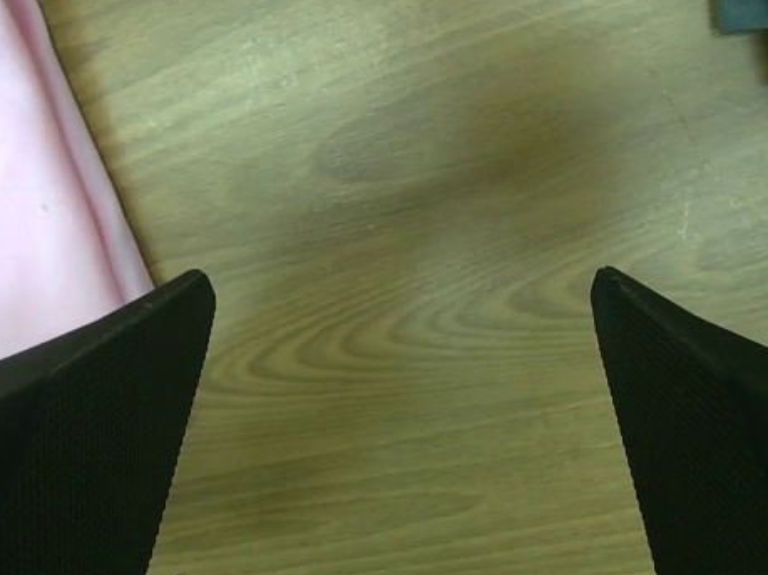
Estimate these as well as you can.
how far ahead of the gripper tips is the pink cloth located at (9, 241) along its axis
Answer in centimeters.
Something like 6.2 cm.
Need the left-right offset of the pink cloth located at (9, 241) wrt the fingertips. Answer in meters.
Close to 0.146 m to the left.
